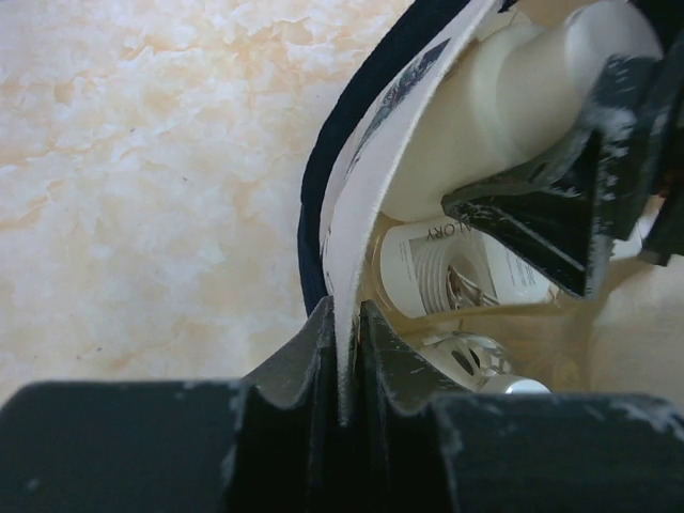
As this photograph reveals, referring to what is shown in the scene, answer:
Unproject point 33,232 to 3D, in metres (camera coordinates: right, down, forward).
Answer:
(-0.237, -0.019, 0.312)

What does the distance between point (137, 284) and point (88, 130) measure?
133 millimetres

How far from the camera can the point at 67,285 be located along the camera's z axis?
309mm

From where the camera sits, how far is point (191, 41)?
0.362m

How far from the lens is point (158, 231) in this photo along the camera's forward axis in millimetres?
328

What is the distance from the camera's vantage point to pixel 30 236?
311 mm

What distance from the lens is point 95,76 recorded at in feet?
1.123

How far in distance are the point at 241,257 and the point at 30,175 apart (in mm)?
173

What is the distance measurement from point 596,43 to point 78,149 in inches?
13.95

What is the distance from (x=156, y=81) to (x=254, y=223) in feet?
0.488

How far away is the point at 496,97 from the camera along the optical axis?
0.505ft

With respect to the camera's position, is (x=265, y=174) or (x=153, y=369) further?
(x=265, y=174)

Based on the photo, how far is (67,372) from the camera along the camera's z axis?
0.299 metres

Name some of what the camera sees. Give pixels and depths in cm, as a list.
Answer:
- labelled bottle (460,278): 25.4 cm

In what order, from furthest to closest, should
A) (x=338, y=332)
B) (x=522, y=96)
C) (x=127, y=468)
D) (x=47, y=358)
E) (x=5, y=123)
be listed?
(x=5, y=123) → (x=47, y=358) → (x=522, y=96) → (x=338, y=332) → (x=127, y=468)

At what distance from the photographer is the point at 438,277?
0.260 metres

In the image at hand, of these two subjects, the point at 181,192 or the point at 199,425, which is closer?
the point at 199,425

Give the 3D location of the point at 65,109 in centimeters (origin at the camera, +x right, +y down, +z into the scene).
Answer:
(-22.8, -11.9, 33.3)
